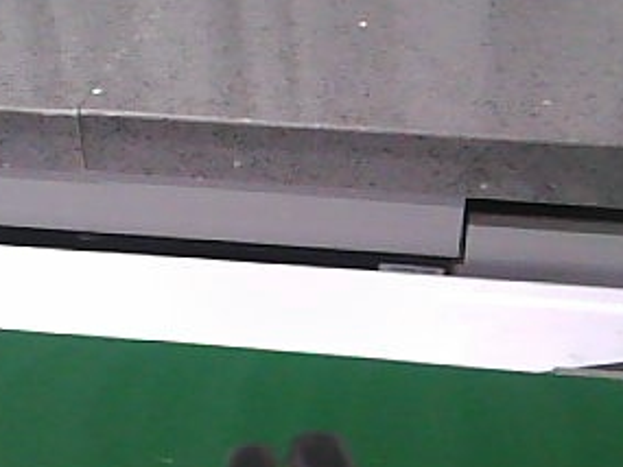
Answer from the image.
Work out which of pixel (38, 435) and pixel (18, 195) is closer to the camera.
pixel (38, 435)
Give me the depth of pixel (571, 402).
42.8 cm
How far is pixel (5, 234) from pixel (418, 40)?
28.6 cm
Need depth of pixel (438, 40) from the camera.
68.1 cm
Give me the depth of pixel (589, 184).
58.1 cm
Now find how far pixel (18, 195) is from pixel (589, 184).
32.8 cm
